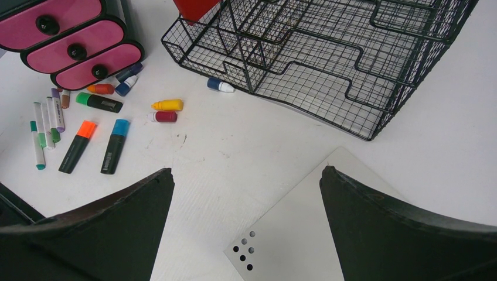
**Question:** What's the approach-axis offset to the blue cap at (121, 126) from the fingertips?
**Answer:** Around 24.8 cm.

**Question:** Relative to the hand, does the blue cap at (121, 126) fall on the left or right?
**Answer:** Left.

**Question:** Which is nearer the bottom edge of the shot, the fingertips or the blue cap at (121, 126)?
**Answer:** The fingertips.

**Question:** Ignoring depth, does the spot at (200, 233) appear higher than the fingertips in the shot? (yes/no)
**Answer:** No.

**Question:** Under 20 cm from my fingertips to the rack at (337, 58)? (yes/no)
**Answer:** No.

